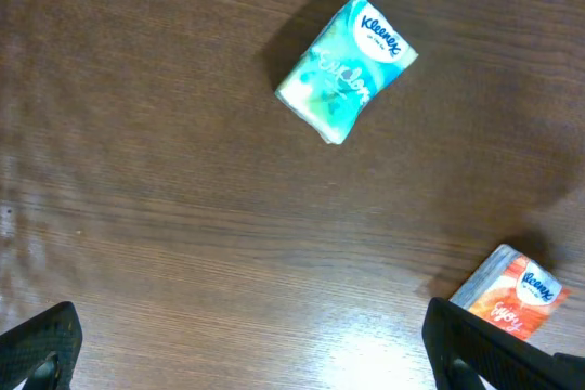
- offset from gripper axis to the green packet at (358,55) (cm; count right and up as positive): (+6.2, +5.5)
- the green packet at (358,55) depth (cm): 20.9
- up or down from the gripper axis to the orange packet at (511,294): down
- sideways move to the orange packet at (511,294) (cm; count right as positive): +18.6
